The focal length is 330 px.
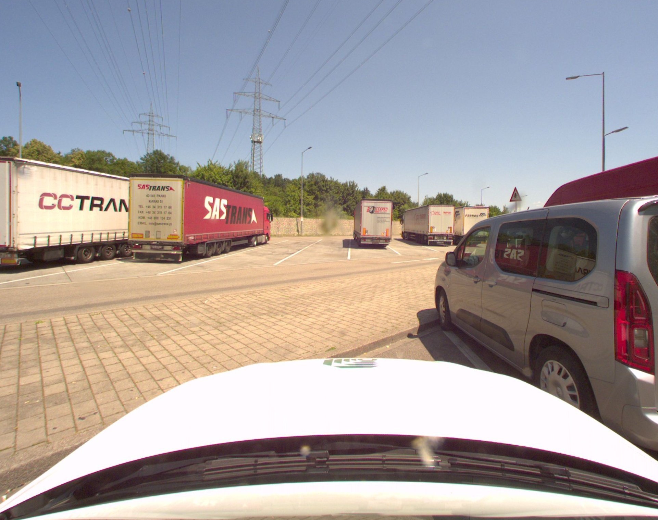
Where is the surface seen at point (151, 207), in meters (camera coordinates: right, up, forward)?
(-8.03, 2.38, 15.34)

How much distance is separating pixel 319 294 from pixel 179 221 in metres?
10.1

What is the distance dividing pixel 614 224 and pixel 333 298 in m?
5.46

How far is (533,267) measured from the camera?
2.82m

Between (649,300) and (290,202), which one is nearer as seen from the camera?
(649,300)

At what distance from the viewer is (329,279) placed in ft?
31.1

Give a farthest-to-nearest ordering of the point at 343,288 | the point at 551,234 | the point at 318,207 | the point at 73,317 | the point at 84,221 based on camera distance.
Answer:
1. the point at 318,207
2. the point at 84,221
3. the point at 343,288
4. the point at 73,317
5. the point at 551,234

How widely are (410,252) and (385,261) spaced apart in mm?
7218

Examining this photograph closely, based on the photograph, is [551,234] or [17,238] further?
[17,238]

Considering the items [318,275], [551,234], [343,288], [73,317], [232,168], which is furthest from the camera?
[232,168]

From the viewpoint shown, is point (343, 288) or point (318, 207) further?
point (318, 207)

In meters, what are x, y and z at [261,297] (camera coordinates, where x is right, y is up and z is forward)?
(-1.42, -0.77, 7.21)

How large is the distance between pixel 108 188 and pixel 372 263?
1303cm

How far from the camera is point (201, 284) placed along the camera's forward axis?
10.1 m

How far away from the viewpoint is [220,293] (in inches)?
333

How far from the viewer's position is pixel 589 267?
7.06ft

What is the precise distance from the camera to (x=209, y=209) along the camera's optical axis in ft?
59.0

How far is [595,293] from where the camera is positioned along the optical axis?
2.13 m

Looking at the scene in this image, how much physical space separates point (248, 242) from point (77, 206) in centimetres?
1260

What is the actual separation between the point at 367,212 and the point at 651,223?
24647 mm

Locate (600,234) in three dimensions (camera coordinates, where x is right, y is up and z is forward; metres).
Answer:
(1.84, 0.17, 2.15)

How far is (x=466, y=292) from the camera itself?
13.6ft

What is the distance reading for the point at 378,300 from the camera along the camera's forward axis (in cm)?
703
